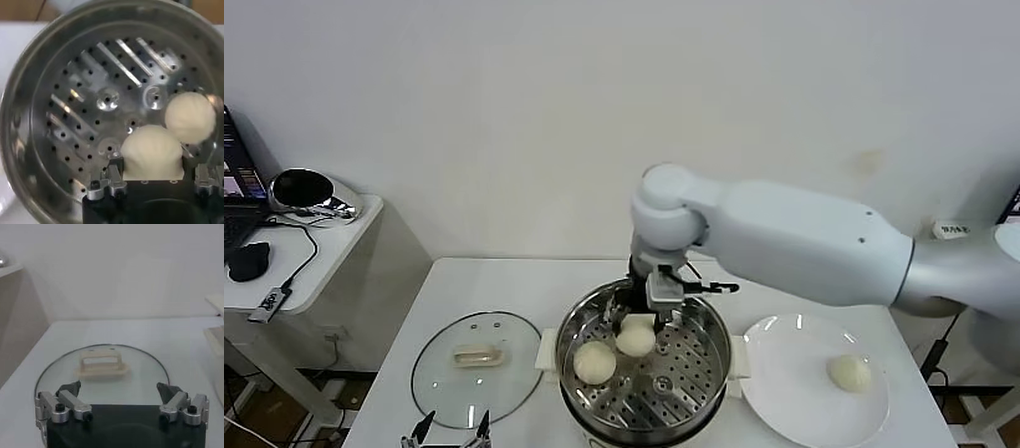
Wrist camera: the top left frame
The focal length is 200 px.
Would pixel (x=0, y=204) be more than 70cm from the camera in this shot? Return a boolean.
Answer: False
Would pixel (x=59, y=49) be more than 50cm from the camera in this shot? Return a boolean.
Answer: False
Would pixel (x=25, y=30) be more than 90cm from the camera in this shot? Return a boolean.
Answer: False
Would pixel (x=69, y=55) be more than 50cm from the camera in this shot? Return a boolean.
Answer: False
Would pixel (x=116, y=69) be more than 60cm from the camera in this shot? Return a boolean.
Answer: False
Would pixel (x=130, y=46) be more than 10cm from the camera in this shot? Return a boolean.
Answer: True
